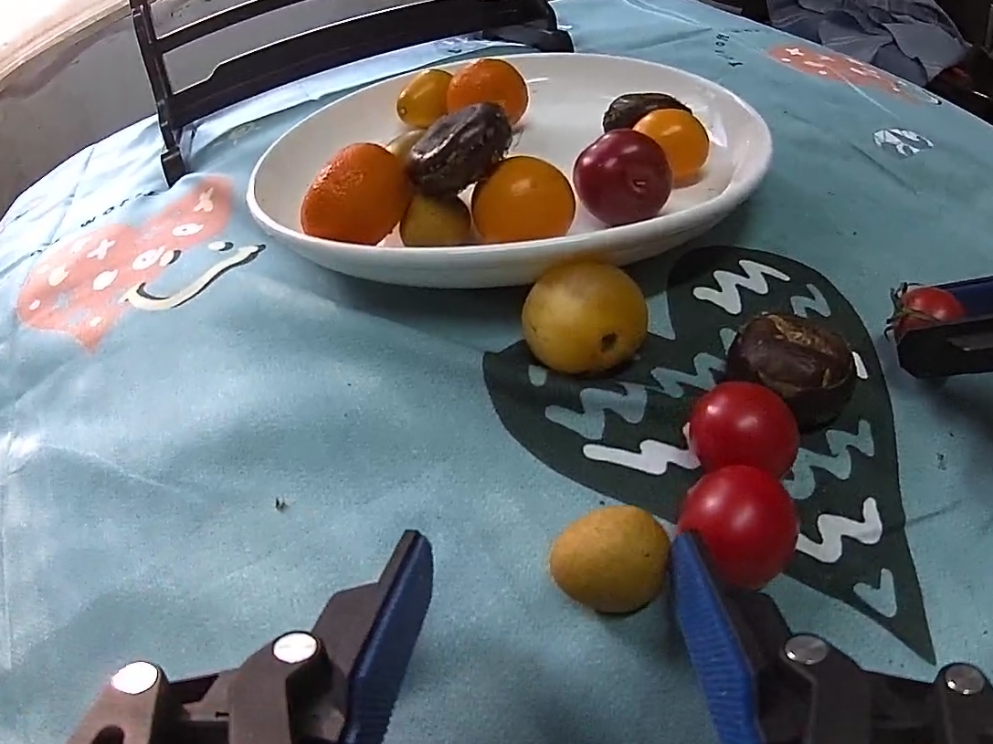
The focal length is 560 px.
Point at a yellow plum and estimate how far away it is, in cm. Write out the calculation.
Position in the image: (584, 316)
Edges: (521, 318), (648, 318)
Apparent size = 648 - 521 = 127 px
Physical size ~ 3.9 cm
Depth = focal length * physical size / apparent size = 560 * 3.9 / 127 = 17.2 cm
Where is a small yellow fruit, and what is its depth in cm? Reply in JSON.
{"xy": [608, 559], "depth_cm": 11.5}
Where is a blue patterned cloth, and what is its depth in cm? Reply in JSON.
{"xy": [184, 413], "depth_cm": 17.2}
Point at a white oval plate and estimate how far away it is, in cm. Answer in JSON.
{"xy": [733, 120], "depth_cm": 26.0}
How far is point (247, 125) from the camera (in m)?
0.37
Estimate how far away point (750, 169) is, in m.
0.21
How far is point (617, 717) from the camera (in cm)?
11.2
